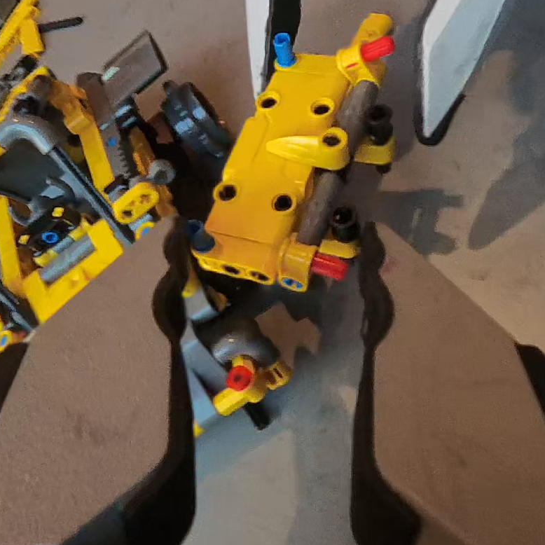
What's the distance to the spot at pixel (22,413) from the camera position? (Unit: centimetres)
8.0 centimetres
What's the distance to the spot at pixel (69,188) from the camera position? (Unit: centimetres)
20.3 centimetres
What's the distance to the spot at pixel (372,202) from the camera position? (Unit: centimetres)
21.2 centimetres
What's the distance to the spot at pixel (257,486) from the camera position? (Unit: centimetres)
18.8 centimetres
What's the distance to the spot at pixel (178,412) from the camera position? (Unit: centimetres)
8.0 centimetres
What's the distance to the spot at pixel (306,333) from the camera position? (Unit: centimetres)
20.2 centimetres
